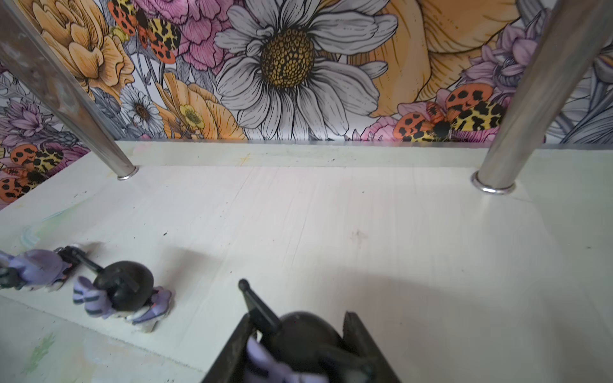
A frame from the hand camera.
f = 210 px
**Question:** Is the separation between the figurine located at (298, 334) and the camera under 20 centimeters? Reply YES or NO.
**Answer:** YES

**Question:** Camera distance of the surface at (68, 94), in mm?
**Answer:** 262 millimeters

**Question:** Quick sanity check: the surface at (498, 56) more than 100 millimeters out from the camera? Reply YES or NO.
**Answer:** YES

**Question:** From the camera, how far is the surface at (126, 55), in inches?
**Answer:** 18.3 inches

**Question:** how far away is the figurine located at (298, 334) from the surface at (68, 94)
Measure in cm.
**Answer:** 37.5 centimeters

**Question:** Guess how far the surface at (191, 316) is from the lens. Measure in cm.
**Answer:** 16.0 centimeters

